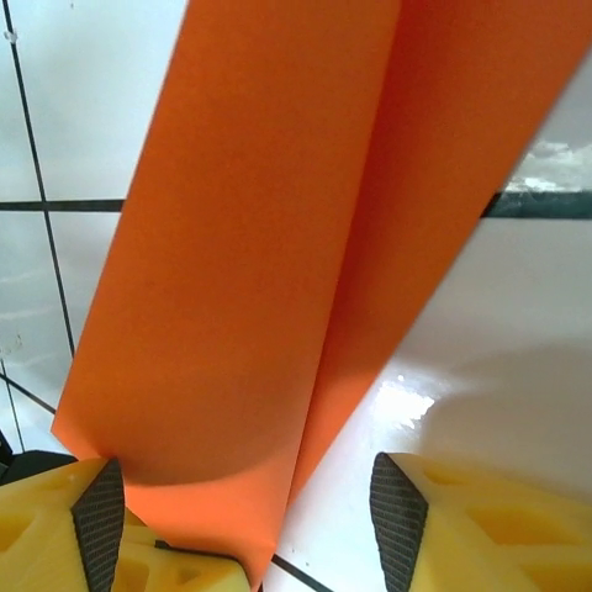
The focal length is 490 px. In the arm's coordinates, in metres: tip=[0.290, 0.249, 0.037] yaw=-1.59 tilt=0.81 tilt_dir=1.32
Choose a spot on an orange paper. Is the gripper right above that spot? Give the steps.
Orange paper: pixel (200, 363)
Going straight down, the gripper lands at: (269, 466)
Error right in the picture ≈ -0.005 m
Error up in the picture ≈ 0.025 m
Picture right, in the arm's axes = (cos(yaw), sin(yaw)) = (cos(-1.59), sin(-1.59)) = (-0.019, -1.000)
Picture up, in the arm's axes = (-sin(yaw), cos(yaw)) = (1.000, -0.019)
Move = error right · picture right + error up · picture up = -0.005 · (-0.019, -1.000) + 0.025 · (1.000, -0.019) = (0.025, 0.005) m
New position = tip + move = (0.290, 0.249) + (0.025, 0.005) = (0.315, 0.254) m
Length of the move = √(0.025² + 0.005²) = 0.025 m
Lined up (within 0.02 m)? 0.025 ≥ 0.02, so no
